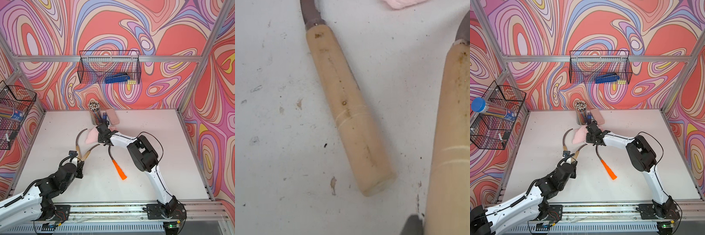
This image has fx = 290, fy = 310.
Q1. Would you say the spot at pixel column 256, row 182 sits under 20 inches away from the camera? Yes or no?
A1. Yes.

Q2. What is the depth value of the spot at pixel column 236, row 83?
A2. Approximately 10.1 inches.

Q3. Tell me how far into the scene the spot at pixel column 378, row 91 sits, measured from the camera.
A3. 9.1 inches or so.

Q4. If you measured straight from the spot at pixel column 320, row 221 to the spot at pixel column 378, row 91 with a ruler, what would you get?
A4. Just about 3.5 inches.

Q5. I'm wondering how far the spot at pixel column 350, row 111 is from the spot at pixel column 256, row 182.
A5. I get 2.8 inches.

Q6. What's the 3D distance the spot at pixel column 351, row 127 to the spot at pixel column 236, row 83?
A6. Roughly 4.1 inches in a straight line.

